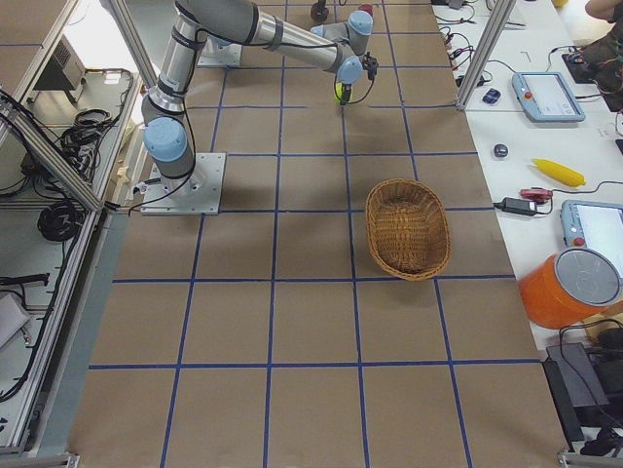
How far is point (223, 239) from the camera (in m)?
1.133
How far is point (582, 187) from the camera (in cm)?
130.6
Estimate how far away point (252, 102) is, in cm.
143.5
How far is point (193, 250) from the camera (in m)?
1.113
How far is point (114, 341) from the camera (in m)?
0.978
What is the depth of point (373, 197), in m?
1.134
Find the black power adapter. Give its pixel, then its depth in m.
(515, 205), 1.258 m
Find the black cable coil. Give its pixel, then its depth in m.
(60, 221), 1.950 m
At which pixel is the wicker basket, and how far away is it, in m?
(408, 223), 1.133 m
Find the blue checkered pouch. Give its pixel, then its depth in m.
(492, 96), 1.525 m
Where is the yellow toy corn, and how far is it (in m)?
(567, 176), 1.297 m
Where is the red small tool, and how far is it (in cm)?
(536, 194), 127.2 cm
